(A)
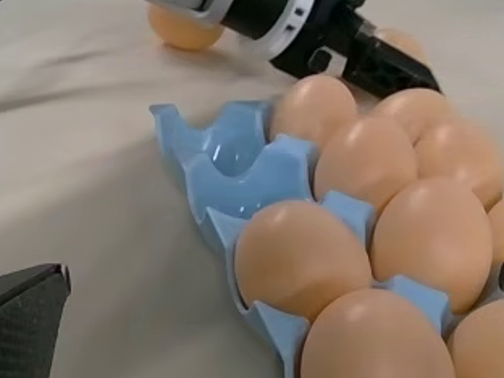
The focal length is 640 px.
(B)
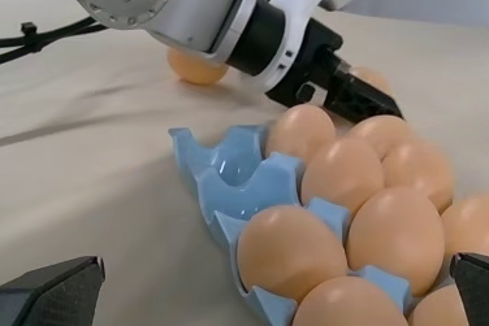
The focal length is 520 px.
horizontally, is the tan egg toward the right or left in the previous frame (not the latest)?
right
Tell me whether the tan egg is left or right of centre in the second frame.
right
